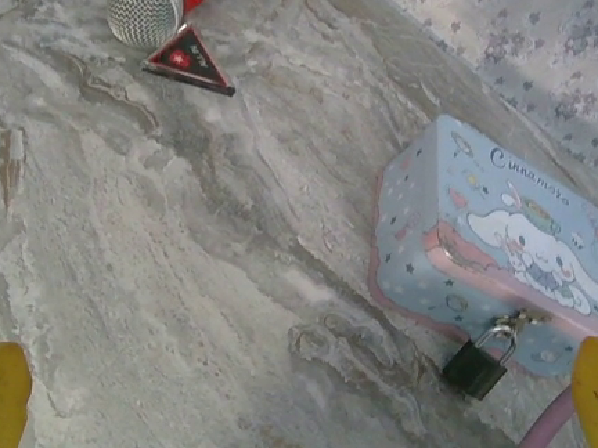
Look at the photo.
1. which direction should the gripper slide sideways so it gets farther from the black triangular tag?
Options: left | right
right
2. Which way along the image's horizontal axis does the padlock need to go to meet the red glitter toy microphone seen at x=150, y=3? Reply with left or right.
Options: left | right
left
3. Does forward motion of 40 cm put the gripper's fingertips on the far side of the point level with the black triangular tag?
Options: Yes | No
Yes
